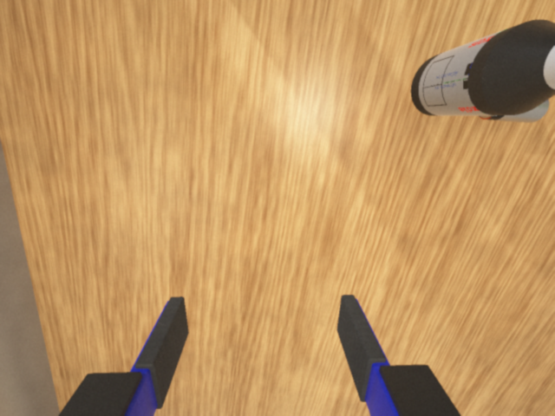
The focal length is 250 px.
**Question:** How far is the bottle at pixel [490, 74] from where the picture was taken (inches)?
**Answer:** 6.6 in

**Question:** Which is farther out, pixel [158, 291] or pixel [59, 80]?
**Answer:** Pixel [158, 291]

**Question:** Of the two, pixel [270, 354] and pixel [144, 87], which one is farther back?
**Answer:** Pixel [270, 354]

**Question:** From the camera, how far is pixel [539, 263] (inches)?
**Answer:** 13.3 in

